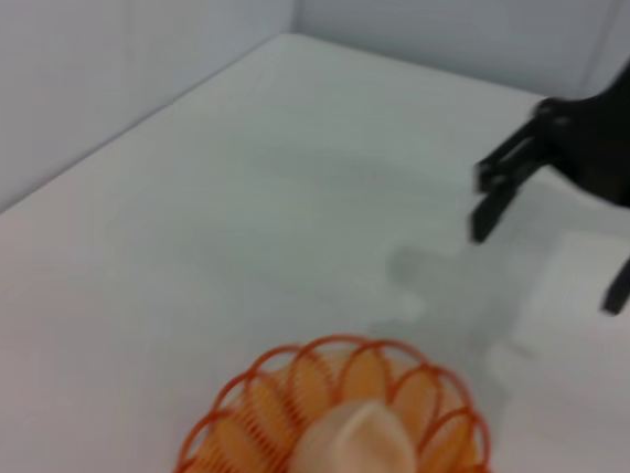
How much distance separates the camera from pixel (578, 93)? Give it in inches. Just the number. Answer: 32.2
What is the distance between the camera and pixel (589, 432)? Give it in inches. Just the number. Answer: 15.9
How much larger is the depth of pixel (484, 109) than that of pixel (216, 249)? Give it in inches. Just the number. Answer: 10.6
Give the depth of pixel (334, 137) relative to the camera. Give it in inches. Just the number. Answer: 25.9
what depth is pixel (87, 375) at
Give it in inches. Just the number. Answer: 15.1
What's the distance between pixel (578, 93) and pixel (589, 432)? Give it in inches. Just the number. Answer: 20.8
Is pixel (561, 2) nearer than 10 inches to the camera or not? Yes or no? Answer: No
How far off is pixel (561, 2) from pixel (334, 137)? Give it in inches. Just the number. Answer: 13.0
